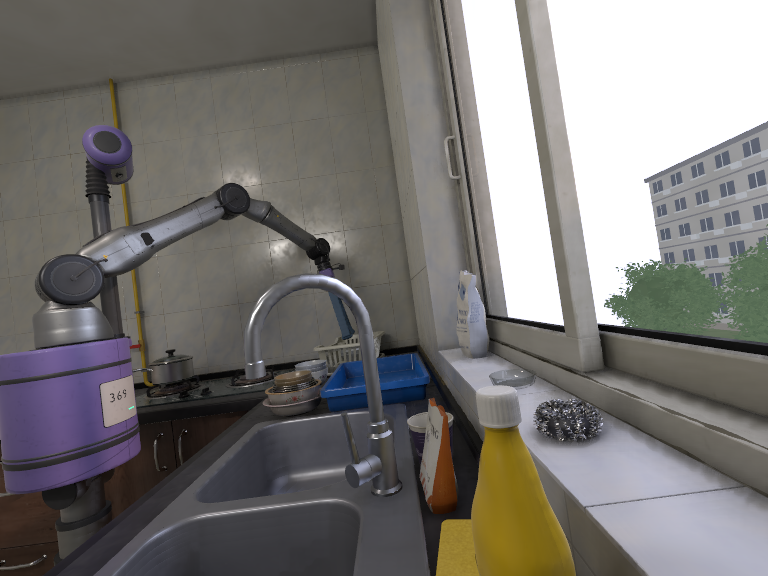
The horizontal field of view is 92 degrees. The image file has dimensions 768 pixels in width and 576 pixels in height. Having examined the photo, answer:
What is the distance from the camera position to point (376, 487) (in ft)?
1.85

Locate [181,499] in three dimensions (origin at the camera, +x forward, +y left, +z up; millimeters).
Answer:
(635, 347, -362)

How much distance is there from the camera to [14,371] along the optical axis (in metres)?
0.90

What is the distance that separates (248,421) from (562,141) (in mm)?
1031

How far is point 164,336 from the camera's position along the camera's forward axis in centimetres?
200.1

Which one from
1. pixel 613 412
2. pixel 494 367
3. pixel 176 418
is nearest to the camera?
pixel 613 412

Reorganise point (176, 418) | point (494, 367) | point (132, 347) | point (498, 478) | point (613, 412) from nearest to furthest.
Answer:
point (498, 478) < point (613, 412) < point (494, 367) < point (176, 418) < point (132, 347)

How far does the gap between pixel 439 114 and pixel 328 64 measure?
1.22m

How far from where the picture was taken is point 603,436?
1.299 ft

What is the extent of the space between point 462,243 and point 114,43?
6.387 ft

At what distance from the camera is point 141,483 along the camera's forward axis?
1420mm

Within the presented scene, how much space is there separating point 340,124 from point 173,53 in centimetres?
89.6

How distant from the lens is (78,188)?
2.03 metres

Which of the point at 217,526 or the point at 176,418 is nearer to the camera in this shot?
the point at 217,526

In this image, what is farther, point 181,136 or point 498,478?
point 181,136

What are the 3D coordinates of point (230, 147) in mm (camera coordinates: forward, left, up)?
(2026, 838, 767)

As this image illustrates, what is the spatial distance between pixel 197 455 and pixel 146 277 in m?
1.51

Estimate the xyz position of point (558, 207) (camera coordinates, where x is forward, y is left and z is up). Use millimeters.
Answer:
(528, -248, 115)

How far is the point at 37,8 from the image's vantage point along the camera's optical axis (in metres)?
1.53

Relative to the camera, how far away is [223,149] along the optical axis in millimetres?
2026

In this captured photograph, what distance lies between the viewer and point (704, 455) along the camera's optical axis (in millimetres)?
316

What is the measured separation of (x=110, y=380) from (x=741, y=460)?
125.5cm

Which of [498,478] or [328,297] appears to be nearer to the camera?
[498,478]
